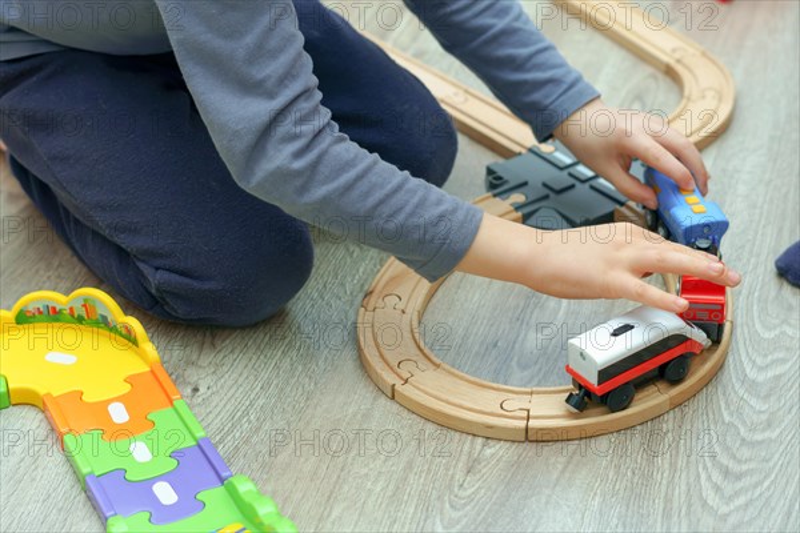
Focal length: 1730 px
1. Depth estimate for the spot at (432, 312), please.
Roughly 1.135 meters.
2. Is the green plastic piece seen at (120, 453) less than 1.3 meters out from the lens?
Yes.
